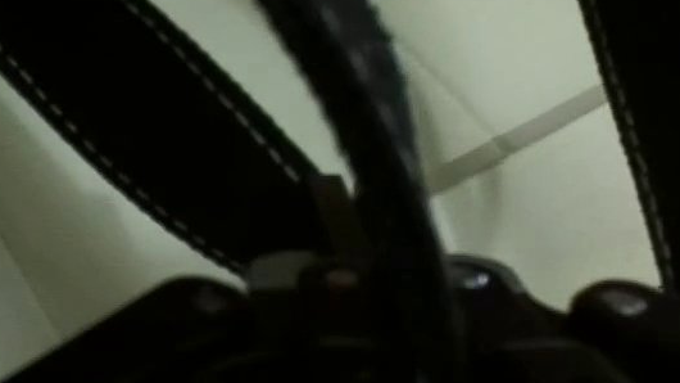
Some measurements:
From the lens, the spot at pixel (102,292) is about 26.9 centimetres away.
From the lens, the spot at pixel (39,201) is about 28.0 centimetres away.
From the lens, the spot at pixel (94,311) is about 26.6 centimetres away.
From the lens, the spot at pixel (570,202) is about 32.8 centimetres away.
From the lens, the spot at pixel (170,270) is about 27.8 centimetres away.
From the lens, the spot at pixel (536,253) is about 31.4 centimetres away.
